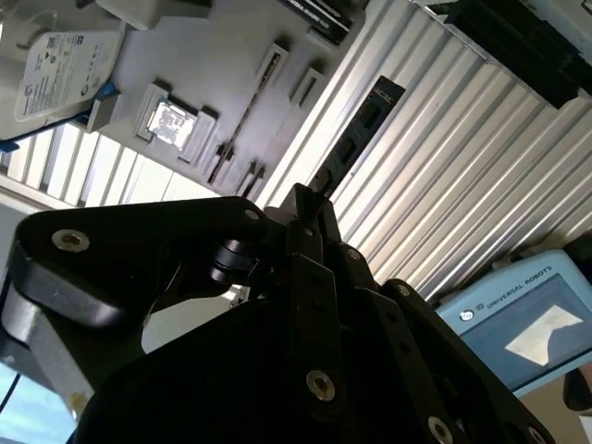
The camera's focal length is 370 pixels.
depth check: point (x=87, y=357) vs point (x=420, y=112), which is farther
point (x=420, y=112)
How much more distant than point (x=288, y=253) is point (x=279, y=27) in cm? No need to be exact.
20 cm
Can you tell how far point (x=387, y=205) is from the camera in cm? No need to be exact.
40 cm
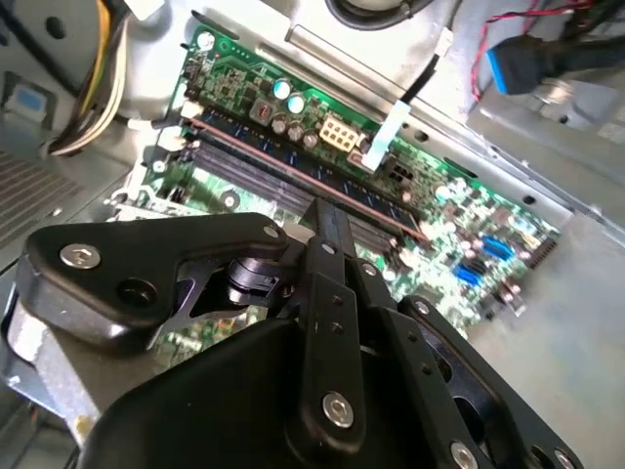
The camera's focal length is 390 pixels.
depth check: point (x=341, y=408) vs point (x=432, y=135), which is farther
point (x=432, y=135)
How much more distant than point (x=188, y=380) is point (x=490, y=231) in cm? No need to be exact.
18 cm
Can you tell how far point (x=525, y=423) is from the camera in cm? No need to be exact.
8 cm
